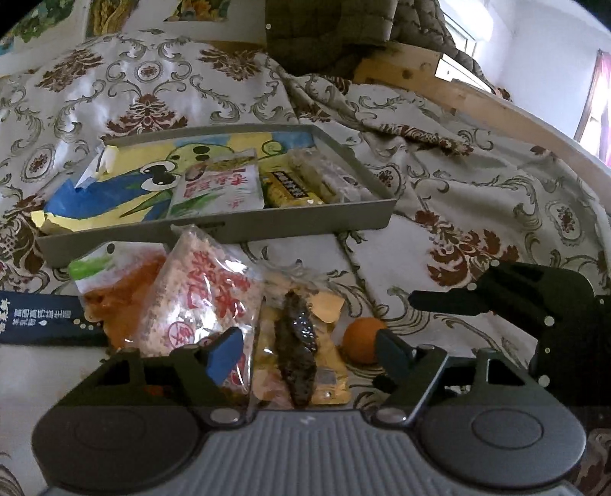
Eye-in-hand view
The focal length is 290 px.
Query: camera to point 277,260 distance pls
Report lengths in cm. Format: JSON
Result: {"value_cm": 23.9}
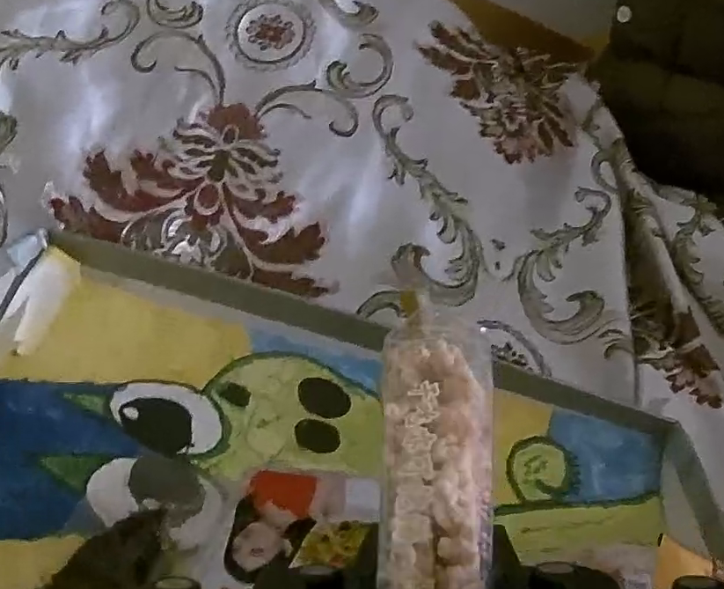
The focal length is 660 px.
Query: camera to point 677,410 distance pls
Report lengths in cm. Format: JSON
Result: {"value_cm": 34.4}
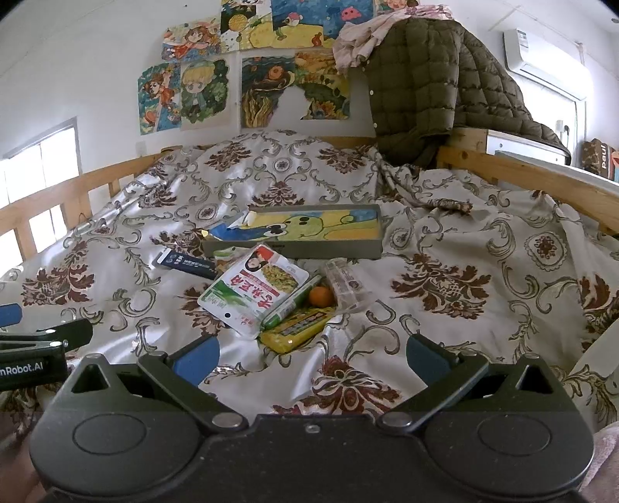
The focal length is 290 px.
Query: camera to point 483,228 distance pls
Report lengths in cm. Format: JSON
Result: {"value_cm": 44.6}
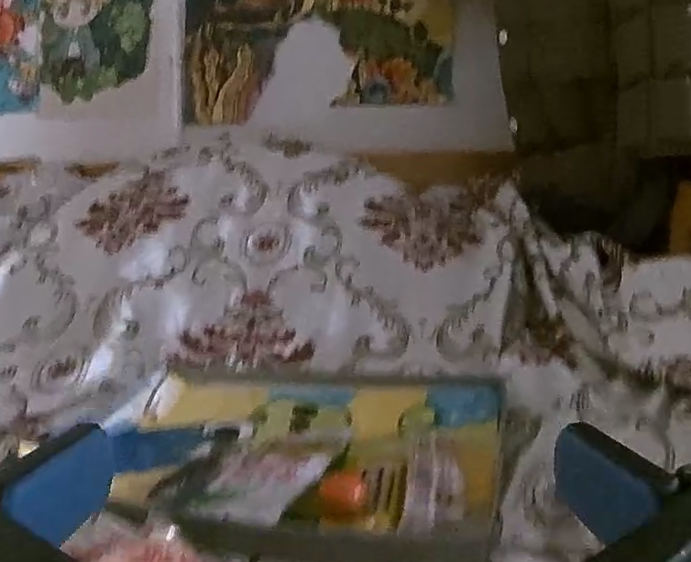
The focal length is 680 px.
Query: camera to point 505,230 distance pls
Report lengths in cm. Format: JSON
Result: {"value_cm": 91.2}
